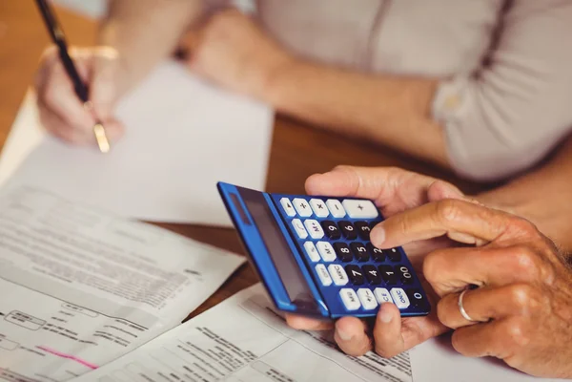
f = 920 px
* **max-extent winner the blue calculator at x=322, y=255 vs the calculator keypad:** blue calculator
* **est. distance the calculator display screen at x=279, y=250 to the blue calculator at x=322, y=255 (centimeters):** 3
